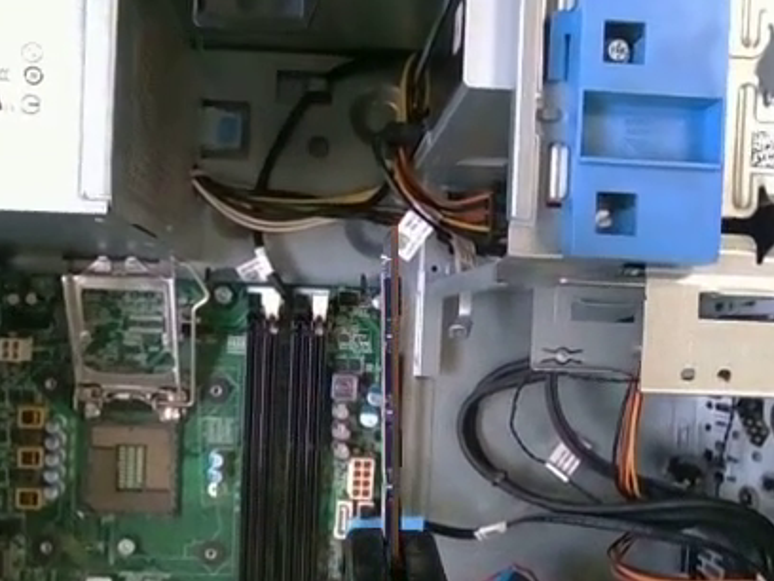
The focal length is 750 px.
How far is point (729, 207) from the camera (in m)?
0.200
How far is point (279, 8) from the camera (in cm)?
19.8
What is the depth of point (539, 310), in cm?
30.2
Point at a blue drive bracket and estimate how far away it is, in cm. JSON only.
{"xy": [638, 52], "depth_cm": 19.2}
